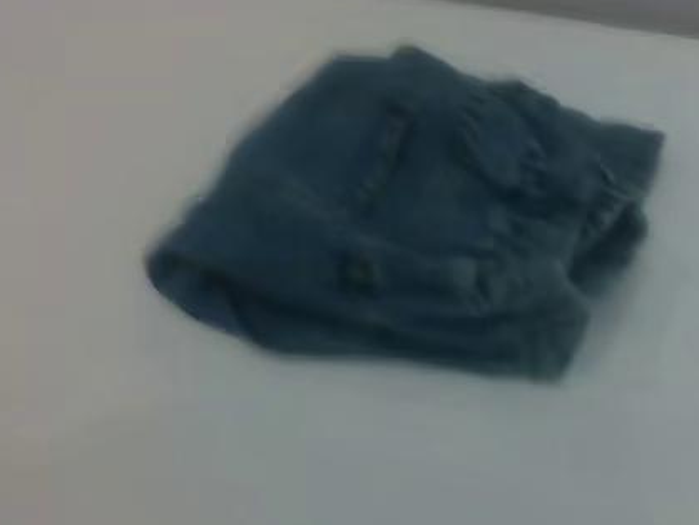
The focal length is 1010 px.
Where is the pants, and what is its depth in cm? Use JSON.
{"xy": [410, 218], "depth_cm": 58.9}
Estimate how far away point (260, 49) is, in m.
0.777
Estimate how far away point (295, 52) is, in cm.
77.2
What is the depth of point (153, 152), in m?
0.712
